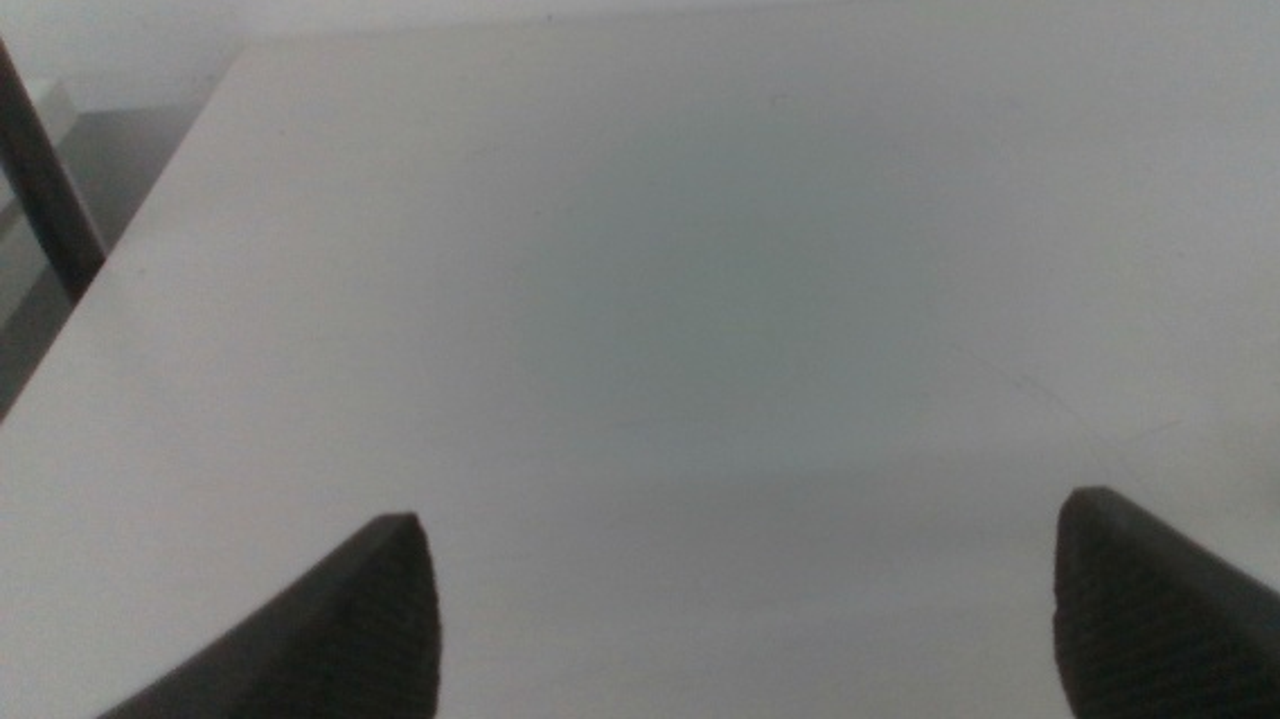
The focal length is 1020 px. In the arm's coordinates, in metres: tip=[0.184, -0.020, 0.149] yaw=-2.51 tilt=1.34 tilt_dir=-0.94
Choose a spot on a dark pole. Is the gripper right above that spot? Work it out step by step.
Dark pole: at (37, 176)
Going straight down, the gripper lands: below the picture
Offset right in the picture ≈ -0.273 m
Offset up in the picture ≈ 0.290 m
Picture right, in the arm's axes = (cos(yaw), sin(yaw)) = (cos(-2.51), sin(-2.51)) = (-0.807, -0.590)
Picture up, in the arm's axes = (-sin(yaw), cos(yaw)) = (0.590, -0.807)
Move = offset right * picture right + offset up * picture up = -0.273 * (-0.807, -0.590) + 0.290 * (0.590, -0.807) = (0.391, -0.073) m
Goal = tip + move = (0.184, -0.020) + (0.391, -0.073) = (0.575, -0.093) m
Distance to move = sqrt(0.391^2 + (-0.073)^2) = 0.398 m
Lined up (within 0.02 m)? 0.398 >= 0.02, so no
